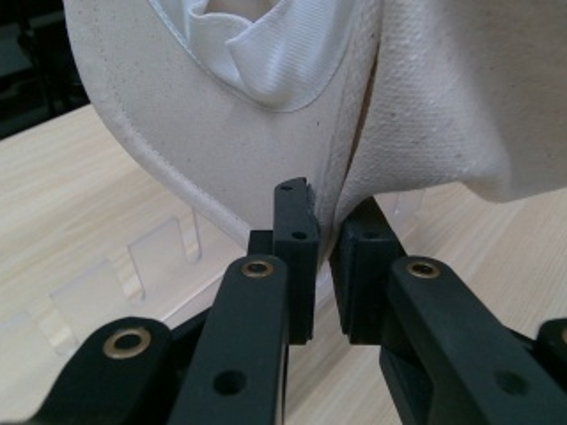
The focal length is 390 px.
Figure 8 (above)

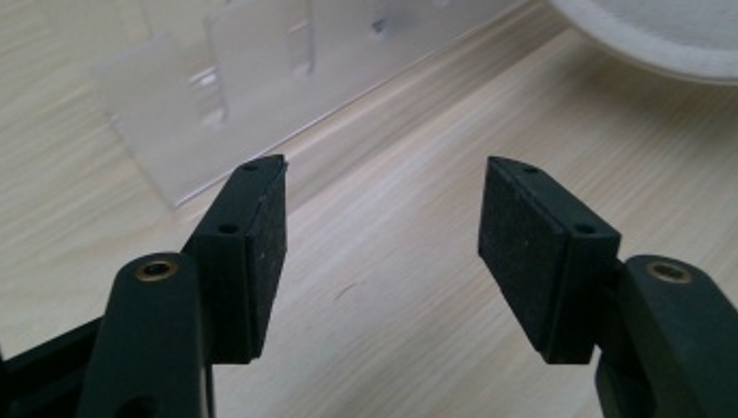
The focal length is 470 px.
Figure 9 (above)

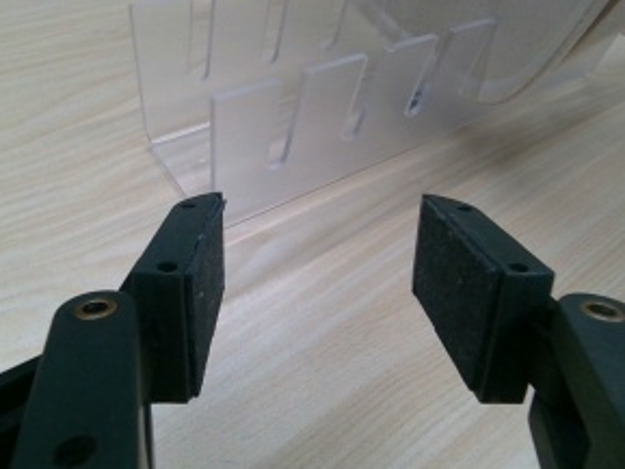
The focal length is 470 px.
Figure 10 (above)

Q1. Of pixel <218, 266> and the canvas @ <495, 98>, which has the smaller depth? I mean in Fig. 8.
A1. canvas @ <495, 98>

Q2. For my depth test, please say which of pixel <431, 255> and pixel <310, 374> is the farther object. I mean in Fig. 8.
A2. pixel <431, 255>

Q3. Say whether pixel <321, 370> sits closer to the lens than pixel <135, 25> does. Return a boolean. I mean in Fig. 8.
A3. False

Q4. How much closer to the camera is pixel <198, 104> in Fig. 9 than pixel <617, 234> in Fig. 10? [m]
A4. 0.083

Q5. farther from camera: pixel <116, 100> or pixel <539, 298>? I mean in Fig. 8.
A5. pixel <539, 298>

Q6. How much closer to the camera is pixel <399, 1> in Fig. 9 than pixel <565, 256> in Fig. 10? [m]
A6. 0.034

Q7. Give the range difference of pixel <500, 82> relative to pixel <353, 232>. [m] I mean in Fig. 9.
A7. 0.045

